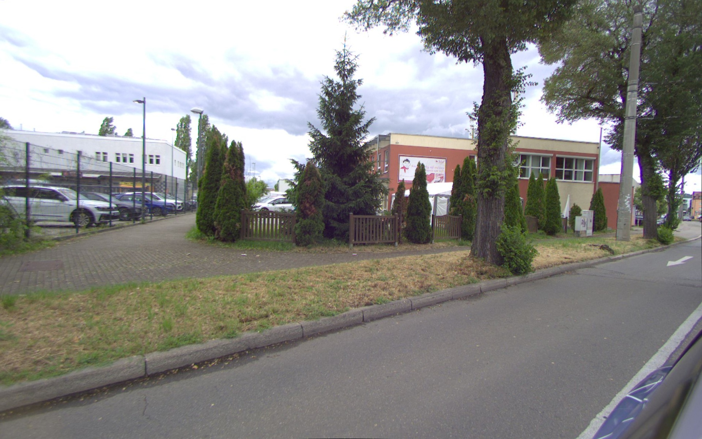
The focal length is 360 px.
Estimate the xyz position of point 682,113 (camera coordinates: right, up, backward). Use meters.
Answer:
(16.71, 4.89, -18.06)

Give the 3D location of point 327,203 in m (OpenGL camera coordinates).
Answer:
(-0.62, 0.38, -12.18)

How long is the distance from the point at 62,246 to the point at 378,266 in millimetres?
8822

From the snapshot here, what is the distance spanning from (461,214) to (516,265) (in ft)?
23.4

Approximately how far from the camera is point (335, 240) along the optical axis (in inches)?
488

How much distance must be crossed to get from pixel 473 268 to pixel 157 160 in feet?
225

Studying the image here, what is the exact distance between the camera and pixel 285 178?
13845 mm

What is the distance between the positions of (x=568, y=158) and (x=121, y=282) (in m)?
36.0

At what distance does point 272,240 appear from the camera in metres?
11.7

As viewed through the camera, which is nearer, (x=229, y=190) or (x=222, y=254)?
(x=222, y=254)

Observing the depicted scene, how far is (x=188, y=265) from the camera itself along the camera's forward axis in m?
8.24

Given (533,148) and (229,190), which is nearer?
(229,190)

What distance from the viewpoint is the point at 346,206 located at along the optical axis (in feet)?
41.1

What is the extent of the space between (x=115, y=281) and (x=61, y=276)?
1.19 metres

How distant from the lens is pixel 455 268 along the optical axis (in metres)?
7.78

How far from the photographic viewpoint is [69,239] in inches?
444

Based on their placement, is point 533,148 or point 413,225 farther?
point 533,148

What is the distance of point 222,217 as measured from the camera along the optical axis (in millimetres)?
11820

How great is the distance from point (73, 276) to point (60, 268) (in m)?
0.90

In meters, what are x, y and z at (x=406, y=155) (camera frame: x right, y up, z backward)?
(4.78, 4.61, -29.08)

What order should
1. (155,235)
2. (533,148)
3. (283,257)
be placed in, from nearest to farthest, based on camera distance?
(283,257)
(155,235)
(533,148)

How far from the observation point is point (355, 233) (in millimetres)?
12380

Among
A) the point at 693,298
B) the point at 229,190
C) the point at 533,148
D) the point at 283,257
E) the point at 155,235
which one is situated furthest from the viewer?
the point at 533,148
